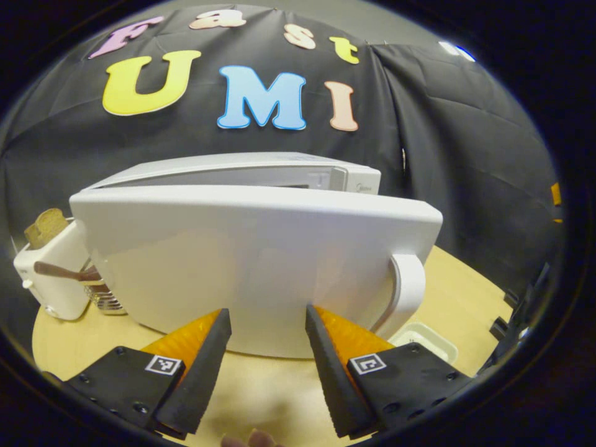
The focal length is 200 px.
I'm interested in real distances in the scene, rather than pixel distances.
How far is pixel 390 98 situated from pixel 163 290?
1349 millimetres

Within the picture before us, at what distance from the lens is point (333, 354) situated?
8.1cm

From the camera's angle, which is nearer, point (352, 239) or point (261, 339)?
point (352, 239)

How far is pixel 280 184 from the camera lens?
235mm

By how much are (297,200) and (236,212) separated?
3.6 cm

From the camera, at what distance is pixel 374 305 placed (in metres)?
0.157

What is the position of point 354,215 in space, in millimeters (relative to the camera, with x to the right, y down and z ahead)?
(34, -5, 116)

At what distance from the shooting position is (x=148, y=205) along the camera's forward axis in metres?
0.107

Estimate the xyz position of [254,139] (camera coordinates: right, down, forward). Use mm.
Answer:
(-146, -349, 647)

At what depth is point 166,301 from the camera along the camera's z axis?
6.26 inches

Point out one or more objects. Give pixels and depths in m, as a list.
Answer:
- microwave door [254, 261]: 0.130 m

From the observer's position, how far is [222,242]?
122mm

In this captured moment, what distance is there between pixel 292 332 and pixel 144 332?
260 millimetres

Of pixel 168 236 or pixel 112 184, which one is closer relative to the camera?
pixel 168 236

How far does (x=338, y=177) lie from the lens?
10.70 inches

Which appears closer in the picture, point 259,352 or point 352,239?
point 352,239

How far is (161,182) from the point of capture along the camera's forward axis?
0.172m

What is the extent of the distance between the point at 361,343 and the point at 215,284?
11.8 cm
